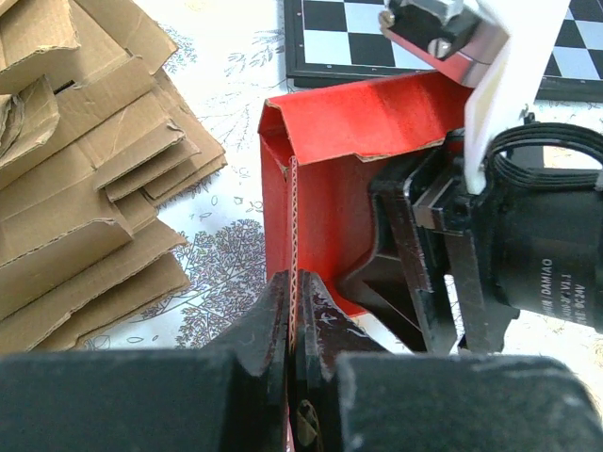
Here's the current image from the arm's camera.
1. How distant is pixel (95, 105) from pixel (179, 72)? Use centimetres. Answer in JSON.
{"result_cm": 8.8}
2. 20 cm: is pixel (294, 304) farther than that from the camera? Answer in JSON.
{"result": false}
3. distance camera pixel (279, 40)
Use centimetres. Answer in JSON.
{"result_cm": 34.3}
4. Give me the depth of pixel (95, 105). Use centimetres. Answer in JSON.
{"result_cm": 24.9}
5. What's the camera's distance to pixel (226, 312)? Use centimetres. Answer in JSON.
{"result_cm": 24.3}
